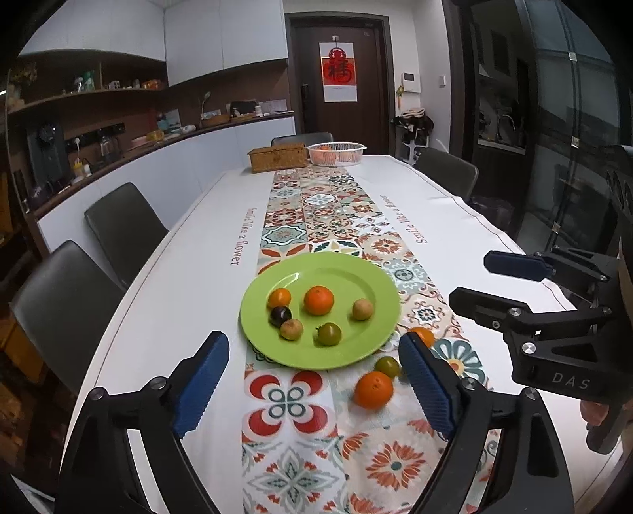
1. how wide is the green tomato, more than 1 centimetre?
yes
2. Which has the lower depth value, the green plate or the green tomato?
green tomato
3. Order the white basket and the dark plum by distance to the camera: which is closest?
dark plum
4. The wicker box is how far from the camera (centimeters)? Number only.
96.8
